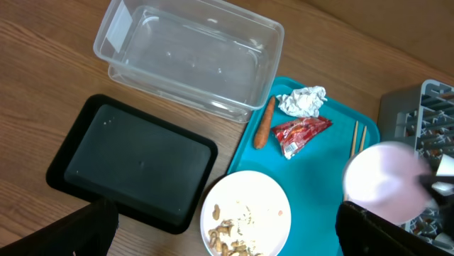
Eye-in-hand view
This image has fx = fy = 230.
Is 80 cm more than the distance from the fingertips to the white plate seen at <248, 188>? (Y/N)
Y
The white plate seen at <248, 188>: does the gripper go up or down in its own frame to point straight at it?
down
